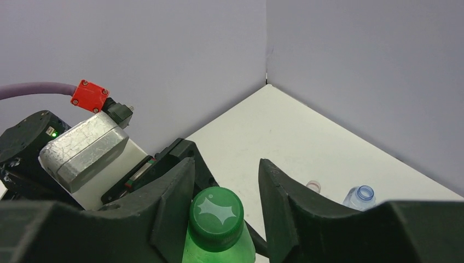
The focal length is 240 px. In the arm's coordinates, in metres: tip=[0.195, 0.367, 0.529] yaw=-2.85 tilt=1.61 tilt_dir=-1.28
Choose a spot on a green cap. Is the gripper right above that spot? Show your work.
Green cap: at (216, 207)
Where the gripper would land: below the picture
Error right in the picture ≈ -0.004 m
Error up in the picture ≈ -0.033 m (as if seen from straight overhead; perspective puts the point's pixel above the landing spot)
Picture right, in the arm's axes = (cos(yaw), sin(yaw)) = (cos(-2.85), sin(-2.85)) = (-0.958, -0.287)
Picture up, in the arm's axes = (-sin(yaw), cos(yaw)) = (0.287, -0.958)
Move = error right × picture right + error up × picture up = -0.004 × (-0.958, -0.287) + (-0.033) × (0.287, -0.958) = (-0.006, 0.033) m
New position = tip + move = (0.195, 0.367) + (-0.006, 0.033) = (0.189, 0.400) m
Length of the move = √((-0.006)² + 0.033²) = 0.034 m
Lined up (within 0.02 m)? 0.034 ≥ 0.02, so no
